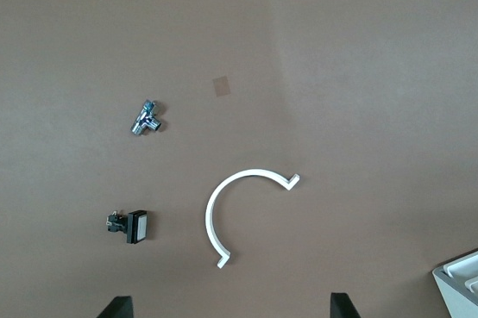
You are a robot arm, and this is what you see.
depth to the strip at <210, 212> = 0.546 metres
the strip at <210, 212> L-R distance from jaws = 0.063 metres left
